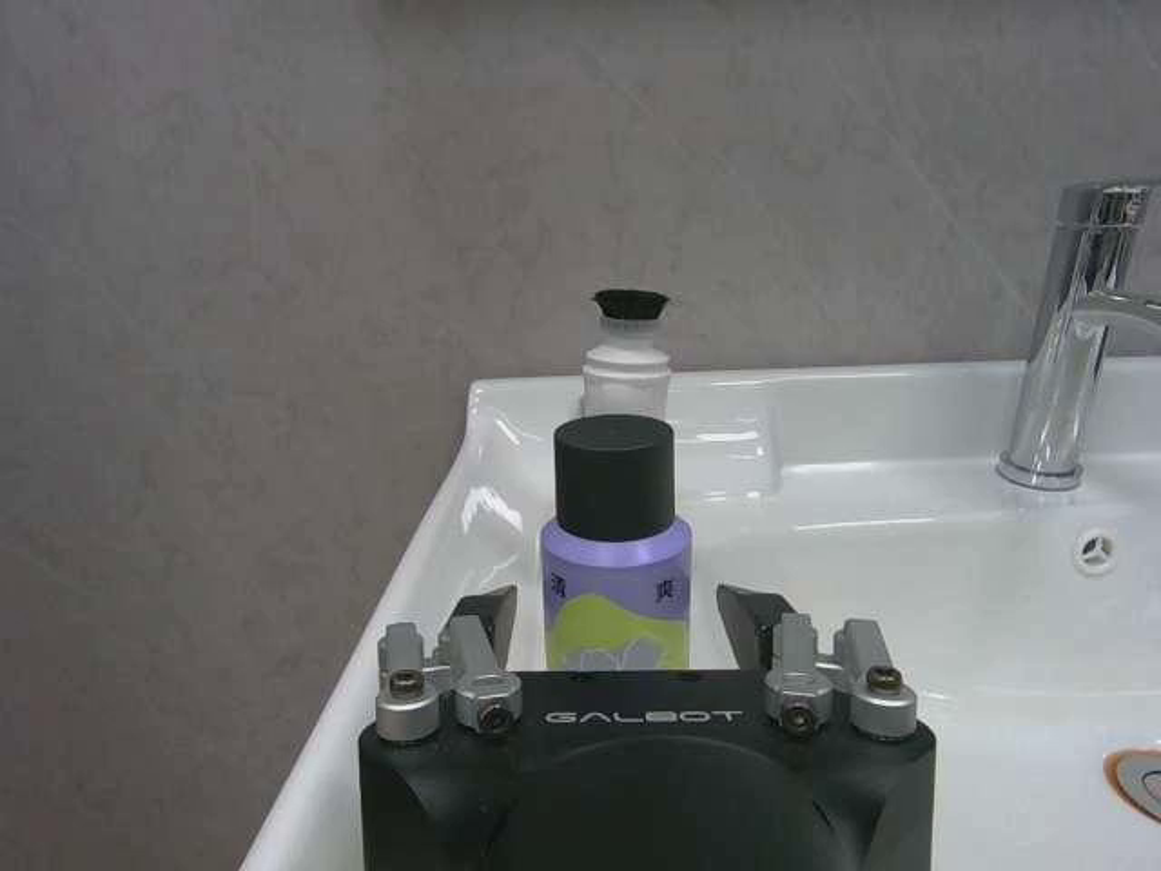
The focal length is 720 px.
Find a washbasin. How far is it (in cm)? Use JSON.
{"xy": [844, 490], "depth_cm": 48.3}
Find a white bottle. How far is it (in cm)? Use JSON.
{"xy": [626, 371], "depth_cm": 30.2}
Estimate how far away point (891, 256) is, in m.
0.509
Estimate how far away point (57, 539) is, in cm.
56.3
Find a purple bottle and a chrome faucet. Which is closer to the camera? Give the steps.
Purple bottle: pixel (614, 548), depth ≈ 19.0 cm
Chrome faucet: pixel (1102, 213), depth ≈ 41.0 cm
Depths: 19.0 < 41.0
Closer: purple bottle
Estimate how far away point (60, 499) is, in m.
0.553
